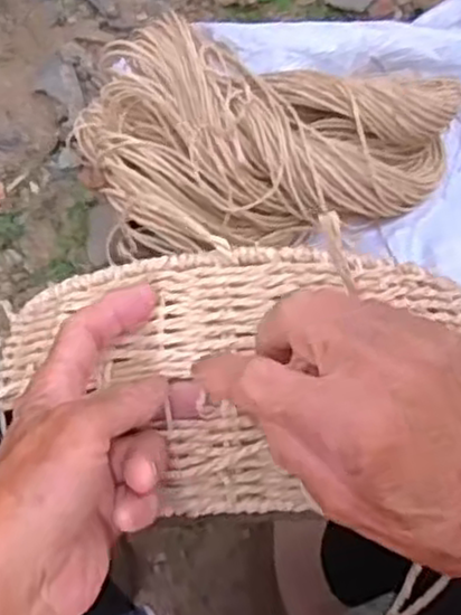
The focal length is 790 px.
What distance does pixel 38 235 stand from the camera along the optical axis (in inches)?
38.21

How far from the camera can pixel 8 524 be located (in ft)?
0.914

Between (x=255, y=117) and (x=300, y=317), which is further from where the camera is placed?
(x=255, y=117)

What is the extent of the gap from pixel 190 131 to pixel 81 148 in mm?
187

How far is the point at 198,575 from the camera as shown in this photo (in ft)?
2.822

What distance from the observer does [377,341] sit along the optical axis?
31.1 cm

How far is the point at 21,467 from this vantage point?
29.0cm

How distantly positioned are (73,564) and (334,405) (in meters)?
0.113

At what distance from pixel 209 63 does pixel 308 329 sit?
2.209 feet

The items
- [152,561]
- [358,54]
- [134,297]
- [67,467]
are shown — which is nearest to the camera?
[67,467]

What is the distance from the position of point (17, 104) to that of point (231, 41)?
0.311m

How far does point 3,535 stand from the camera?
27.7cm

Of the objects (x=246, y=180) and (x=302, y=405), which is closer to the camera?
(x=302, y=405)

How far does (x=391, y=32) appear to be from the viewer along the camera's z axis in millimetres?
1097

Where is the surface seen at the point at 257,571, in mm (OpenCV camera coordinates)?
(26, 267, 840)

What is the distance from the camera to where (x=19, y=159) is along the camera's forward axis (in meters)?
1.010

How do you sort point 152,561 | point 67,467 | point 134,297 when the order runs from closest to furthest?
point 67,467
point 134,297
point 152,561

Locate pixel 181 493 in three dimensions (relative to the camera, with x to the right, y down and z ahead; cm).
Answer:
(-2.3, 8.7, 38.1)

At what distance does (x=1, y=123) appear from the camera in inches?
41.04

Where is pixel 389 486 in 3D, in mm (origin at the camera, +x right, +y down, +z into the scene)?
(57, 64, 299)

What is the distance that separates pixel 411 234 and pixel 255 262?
2.225 feet

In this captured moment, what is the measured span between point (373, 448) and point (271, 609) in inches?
22.28

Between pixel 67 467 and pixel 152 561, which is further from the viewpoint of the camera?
pixel 152 561
